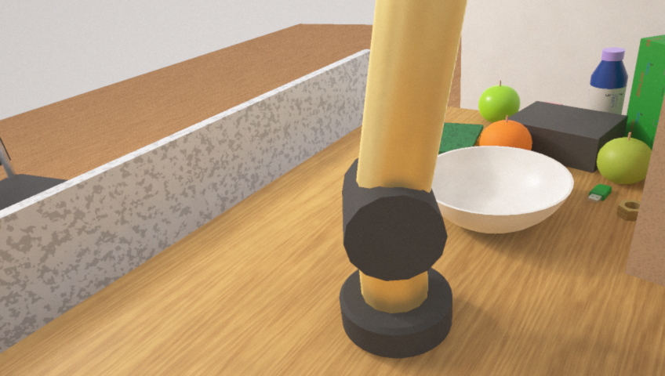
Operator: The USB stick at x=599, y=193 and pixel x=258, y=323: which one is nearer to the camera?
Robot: pixel x=258, y=323
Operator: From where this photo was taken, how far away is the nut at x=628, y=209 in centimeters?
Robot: ~54.9 centimeters
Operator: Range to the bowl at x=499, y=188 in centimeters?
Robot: ~63.1 centimeters
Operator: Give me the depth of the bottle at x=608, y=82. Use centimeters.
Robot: ~71.5 centimeters
